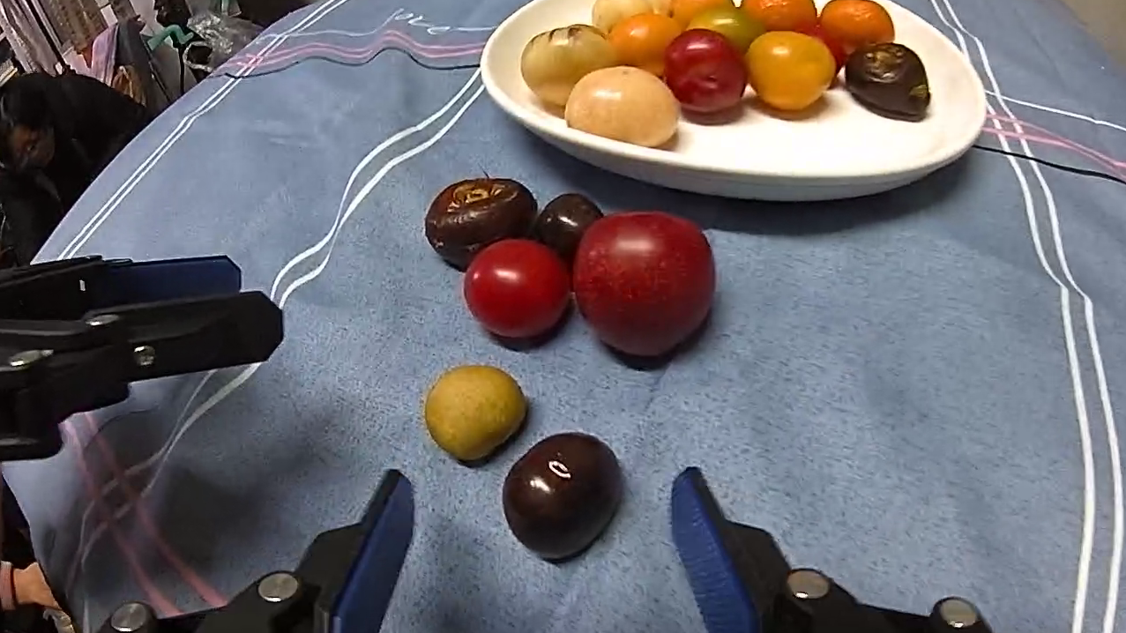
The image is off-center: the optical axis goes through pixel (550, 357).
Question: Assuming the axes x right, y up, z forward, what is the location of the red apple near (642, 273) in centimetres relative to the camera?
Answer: (2.5, 1.8, 14.0)

